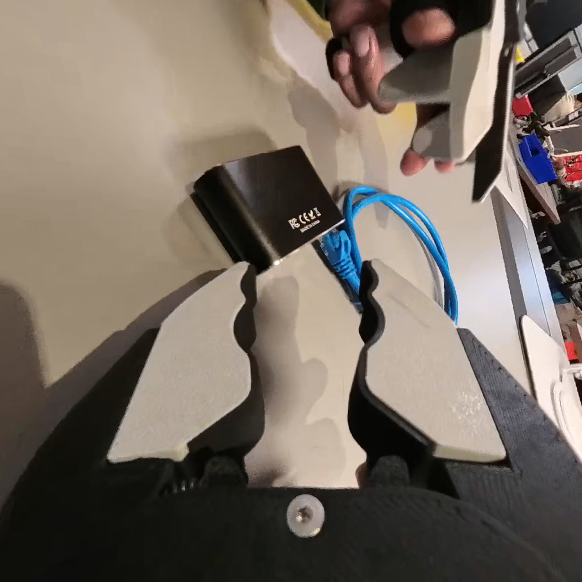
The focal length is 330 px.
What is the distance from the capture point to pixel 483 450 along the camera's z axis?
6.0 cm

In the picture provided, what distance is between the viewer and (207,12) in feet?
0.682

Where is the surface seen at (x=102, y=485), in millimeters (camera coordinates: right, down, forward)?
(-32, 34, 60)

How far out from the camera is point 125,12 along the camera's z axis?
169mm

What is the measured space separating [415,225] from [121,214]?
0.229 metres

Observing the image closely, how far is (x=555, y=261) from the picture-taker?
347.2cm

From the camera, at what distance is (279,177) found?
16.8 centimetres

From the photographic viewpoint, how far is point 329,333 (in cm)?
18.6

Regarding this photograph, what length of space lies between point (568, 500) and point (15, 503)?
0.093 metres

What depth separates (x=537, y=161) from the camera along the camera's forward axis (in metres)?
2.021

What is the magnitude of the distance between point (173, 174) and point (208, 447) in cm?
12.9

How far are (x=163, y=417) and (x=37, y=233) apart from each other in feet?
0.287

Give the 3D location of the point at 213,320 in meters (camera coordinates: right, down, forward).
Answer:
(-0.022, 0.009, 0.097)

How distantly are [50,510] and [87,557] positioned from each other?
0.048ft

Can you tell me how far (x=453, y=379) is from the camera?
75mm

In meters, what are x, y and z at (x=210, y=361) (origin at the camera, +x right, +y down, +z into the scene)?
(-0.019, 0.017, 0.084)

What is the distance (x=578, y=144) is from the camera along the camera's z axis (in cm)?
220.6
